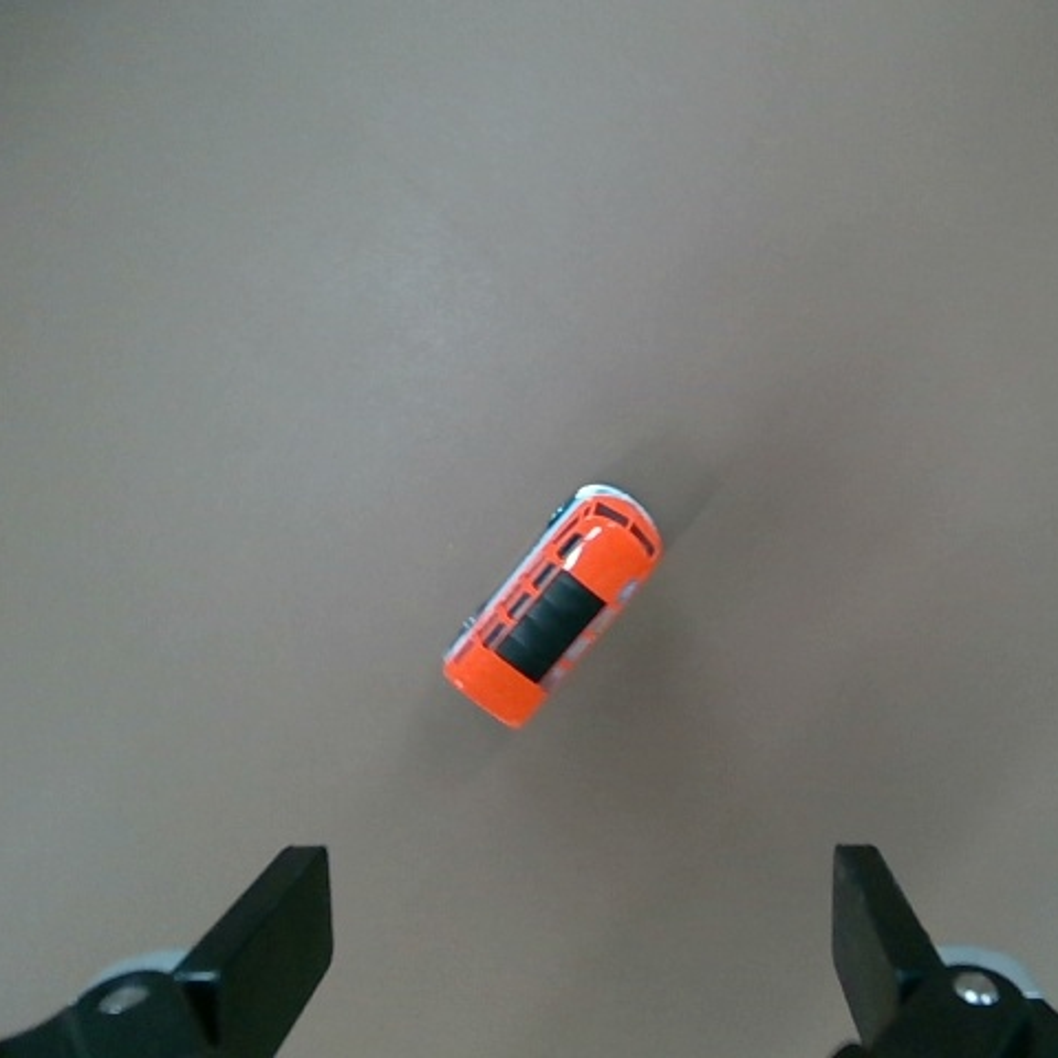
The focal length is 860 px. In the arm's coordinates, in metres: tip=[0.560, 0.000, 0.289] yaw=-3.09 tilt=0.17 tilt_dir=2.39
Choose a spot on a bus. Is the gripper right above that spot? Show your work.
Bus: at (554, 607)
Going straight down, the gripper lands at: (555, 568)
Offset right in the picture ≈ -0.001 m
Offset up in the picture ≈ -0.017 m
Picture right, in the arm's axes = (cos(yaw), sin(yaw)) = (cos(-3.09), sin(-3.09)) = (-0.999, -0.052)
Picture up, in the arm's axes = (-sin(yaw), cos(yaw)) = (0.052, -0.999)
Move = offset right × picture right + offset up × picture up = -0.001 × (-0.999, -0.052) + (-0.017) × (0.052, -0.999) = (0.000, 0.017) m
Goal = tip + move = (0.560, 0.000) + (0.000, 0.017) = (0.560, 0.017) m
Distance to move = √(0.000² + 0.017²) = 0.017 m
Lined up (within 0.02 m)? 0.017 < 0.02, so yes
